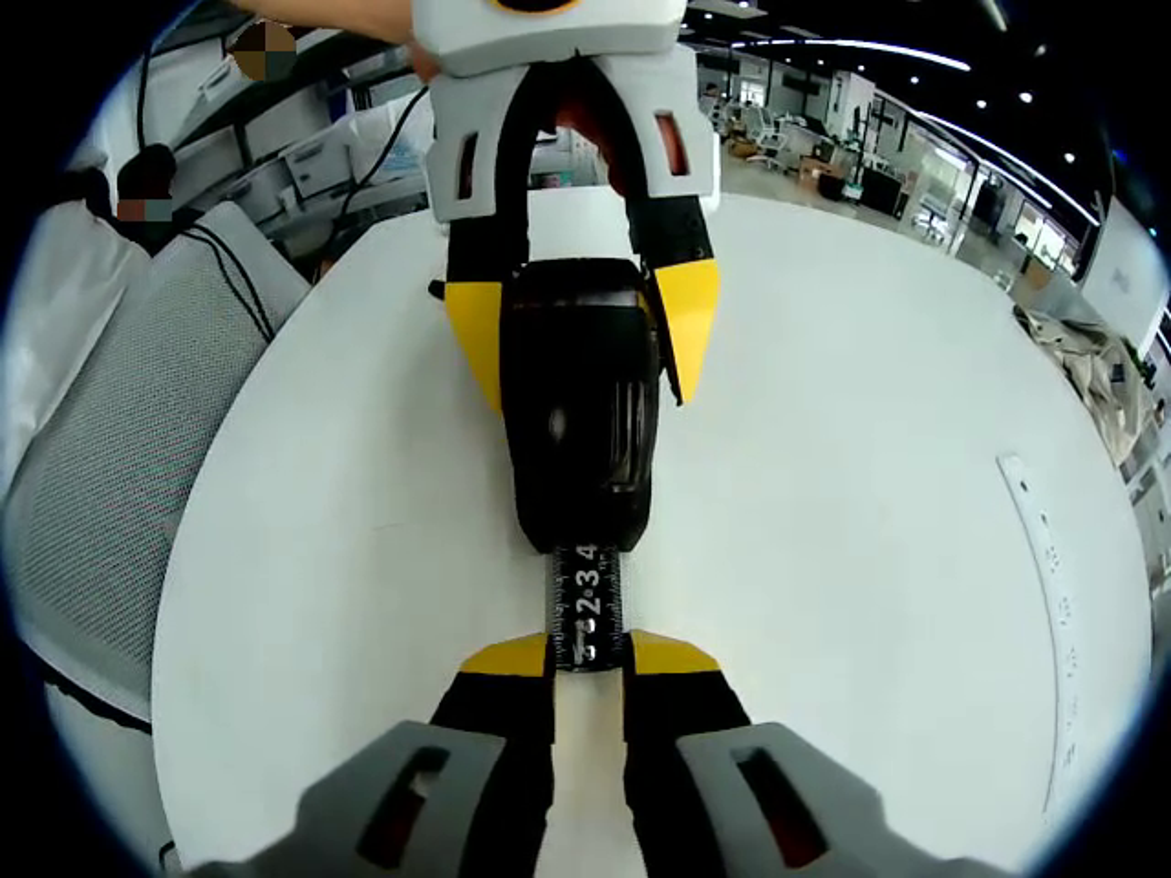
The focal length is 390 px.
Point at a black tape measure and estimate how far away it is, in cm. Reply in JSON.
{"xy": [588, 571], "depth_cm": 11.7}
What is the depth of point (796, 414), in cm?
18.1
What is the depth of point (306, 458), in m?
0.17
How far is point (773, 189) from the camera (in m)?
2.73
